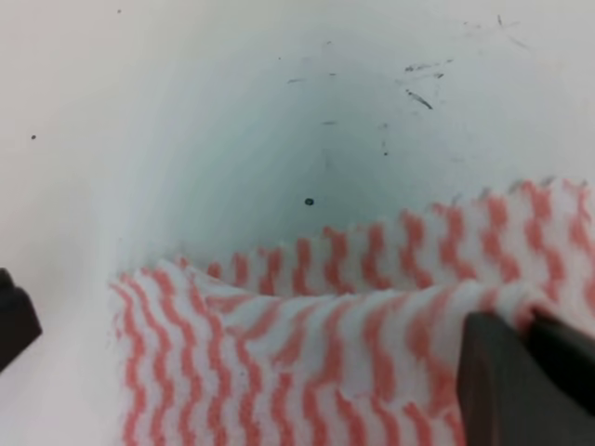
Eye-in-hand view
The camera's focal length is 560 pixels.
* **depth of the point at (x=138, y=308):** 22.5 cm
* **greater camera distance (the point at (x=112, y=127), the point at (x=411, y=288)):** the point at (x=112, y=127)
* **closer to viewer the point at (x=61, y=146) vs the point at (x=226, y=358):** the point at (x=226, y=358)
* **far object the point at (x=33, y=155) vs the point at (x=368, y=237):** the point at (x=33, y=155)
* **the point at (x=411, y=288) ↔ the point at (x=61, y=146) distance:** 19.7 cm
